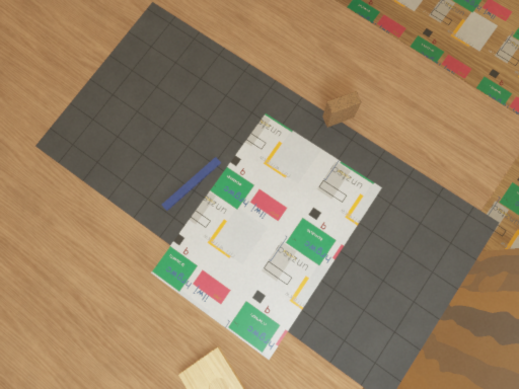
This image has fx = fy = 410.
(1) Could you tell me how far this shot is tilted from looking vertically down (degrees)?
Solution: 11
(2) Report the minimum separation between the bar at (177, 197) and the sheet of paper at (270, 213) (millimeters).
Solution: 11
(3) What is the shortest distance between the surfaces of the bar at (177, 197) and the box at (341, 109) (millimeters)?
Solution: 172
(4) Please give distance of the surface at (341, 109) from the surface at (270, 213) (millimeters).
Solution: 180
